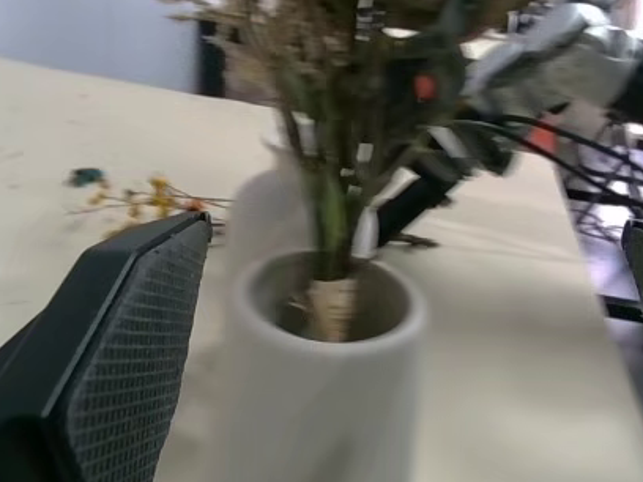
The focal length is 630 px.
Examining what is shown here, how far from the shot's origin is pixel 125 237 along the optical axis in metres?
0.09

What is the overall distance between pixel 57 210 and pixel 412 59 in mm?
403

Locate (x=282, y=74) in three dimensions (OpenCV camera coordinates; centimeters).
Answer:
(-1.0, -4.6, 17.0)

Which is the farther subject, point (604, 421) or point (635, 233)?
point (604, 421)

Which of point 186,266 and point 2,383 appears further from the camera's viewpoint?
point 186,266

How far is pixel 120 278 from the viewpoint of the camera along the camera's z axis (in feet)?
0.25

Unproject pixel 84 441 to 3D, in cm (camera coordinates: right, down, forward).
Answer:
(-2.3, 2.0, 6.5)

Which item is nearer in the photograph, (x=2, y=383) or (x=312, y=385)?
(x=2, y=383)

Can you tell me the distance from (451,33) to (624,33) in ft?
1.04

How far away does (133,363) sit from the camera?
7.4 cm

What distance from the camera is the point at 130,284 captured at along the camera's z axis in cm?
7.4

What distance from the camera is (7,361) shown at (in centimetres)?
6.6

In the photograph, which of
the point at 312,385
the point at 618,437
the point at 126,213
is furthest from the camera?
the point at 126,213

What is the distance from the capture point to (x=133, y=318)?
0.241 feet

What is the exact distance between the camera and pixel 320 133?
173mm

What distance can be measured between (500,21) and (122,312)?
5.23 inches

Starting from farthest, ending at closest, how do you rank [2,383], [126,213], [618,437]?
[126,213] → [618,437] → [2,383]

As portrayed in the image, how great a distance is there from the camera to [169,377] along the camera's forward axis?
0.280ft

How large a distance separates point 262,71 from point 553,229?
18.09 inches

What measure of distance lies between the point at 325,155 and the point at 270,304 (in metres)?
0.05

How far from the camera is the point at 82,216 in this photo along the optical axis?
487 mm

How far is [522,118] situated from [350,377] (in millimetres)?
328

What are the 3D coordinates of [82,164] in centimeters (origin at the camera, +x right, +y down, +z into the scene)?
(-21.4, -7.0, 57.5)
